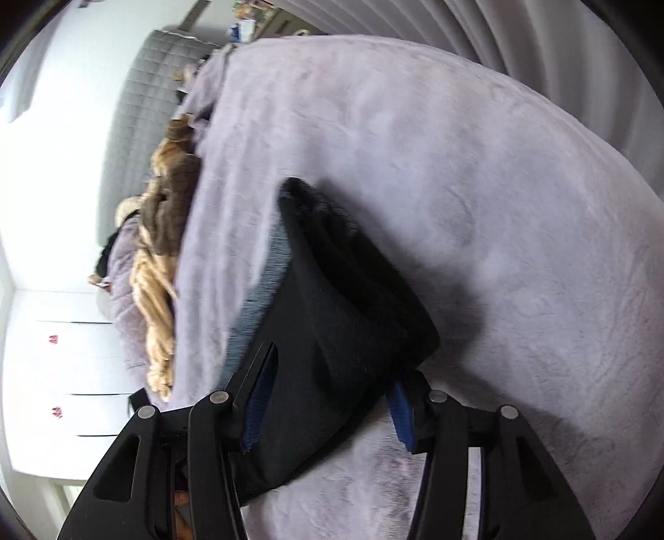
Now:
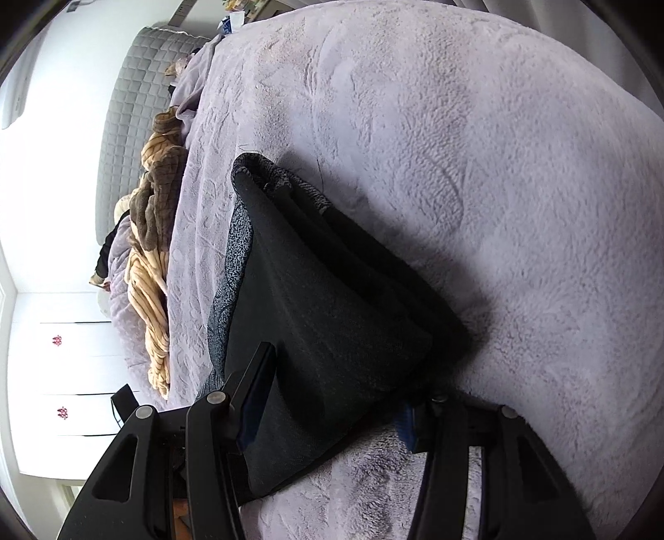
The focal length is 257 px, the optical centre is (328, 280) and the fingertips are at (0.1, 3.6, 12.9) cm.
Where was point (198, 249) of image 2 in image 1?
[224, 257]
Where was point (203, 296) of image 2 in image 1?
[225, 301]
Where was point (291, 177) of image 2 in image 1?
[328, 203]
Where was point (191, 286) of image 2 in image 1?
[210, 291]
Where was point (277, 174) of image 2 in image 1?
[315, 199]
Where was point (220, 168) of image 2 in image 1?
[250, 184]
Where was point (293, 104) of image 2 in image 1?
[329, 137]
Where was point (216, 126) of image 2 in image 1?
[243, 143]
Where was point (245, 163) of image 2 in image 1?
[288, 187]
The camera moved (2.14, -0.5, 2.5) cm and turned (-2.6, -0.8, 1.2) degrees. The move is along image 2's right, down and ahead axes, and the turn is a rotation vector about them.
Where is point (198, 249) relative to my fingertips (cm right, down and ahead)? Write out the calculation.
In image 1: (224, 257)
Lens distortion: too large to triangulate
Depth ≈ 23.5 cm
Right of the camera ≈ -13.2 cm
Down from the camera ≈ -3.2 cm
Offset = (right, down, depth) − fingertips = (-13.2, -3.2, 23.5) − (0.1, 3.6, 12.9) = (-13.3, -6.8, 10.6) cm
If I closed now, would that point be between the fingertips? no
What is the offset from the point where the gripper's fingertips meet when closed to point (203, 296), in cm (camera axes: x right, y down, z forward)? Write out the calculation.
In image 1: (225, 301)
Lens distortion: too large to triangulate
Depth ≈ 23.6 cm
Right of the camera ≈ -12.6 cm
Down from the camera ≈ 1.6 cm
Offset = (right, down, depth) − fingertips = (-12.6, 1.6, 23.6) − (0.1, 3.6, 12.9) = (-12.7, -2.0, 10.7) cm
If I closed now, would that point be between the fingertips? no
